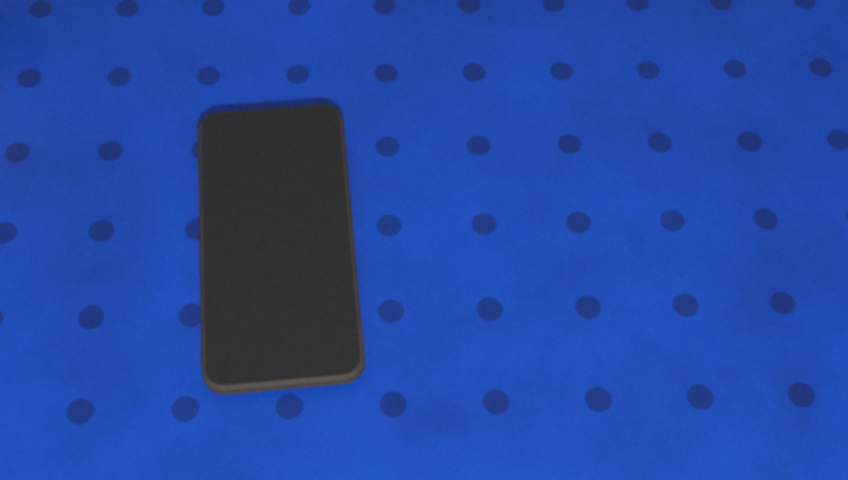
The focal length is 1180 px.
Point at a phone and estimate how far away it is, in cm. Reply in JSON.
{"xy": [277, 251], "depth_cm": 53.7}
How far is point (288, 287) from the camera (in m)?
0.53
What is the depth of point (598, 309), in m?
0.54
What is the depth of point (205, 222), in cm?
54.3
